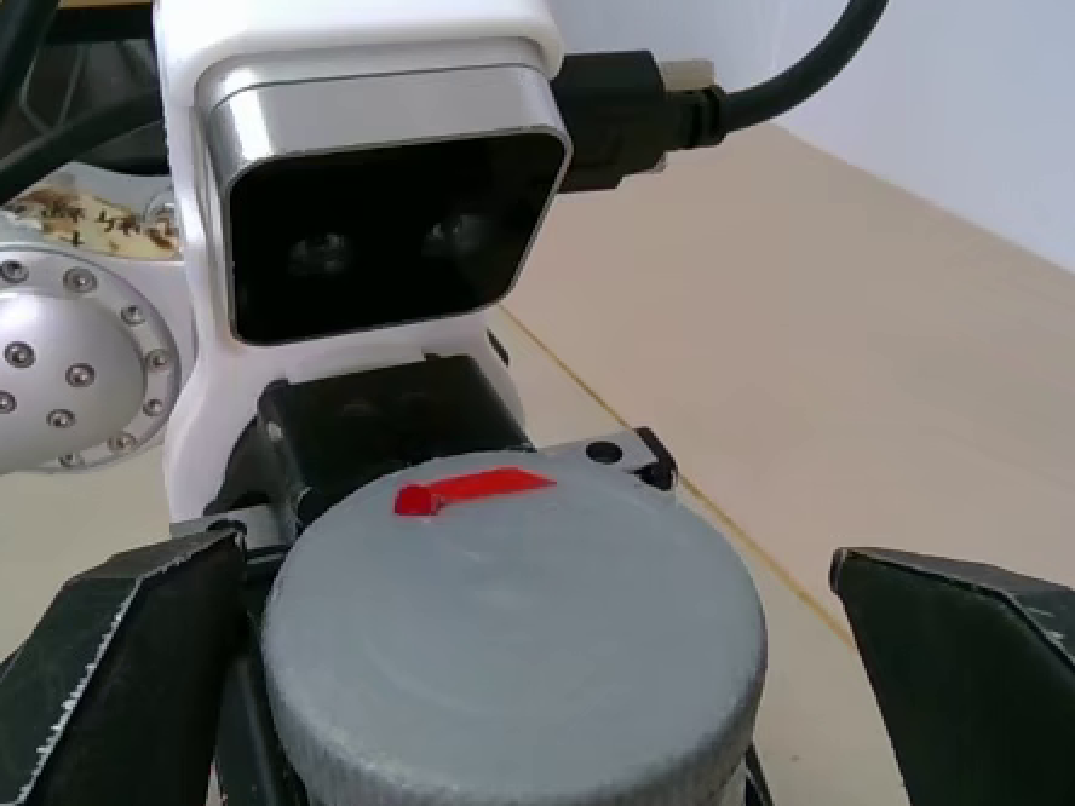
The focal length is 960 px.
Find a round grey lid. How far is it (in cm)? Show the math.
Pixel: (514, 678)
Edge pixels: (267, 663), (763, 663)
Apparent size = 763 - 267 = 496 px
Physical size ~ 4.2 cm
Distance from the camera = focal length * physical size / apparent size = 960 * 4.2 / 496 = 8.1 cm
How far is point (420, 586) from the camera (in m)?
0.088
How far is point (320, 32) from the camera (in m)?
0.101
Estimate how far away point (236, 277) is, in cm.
11.5
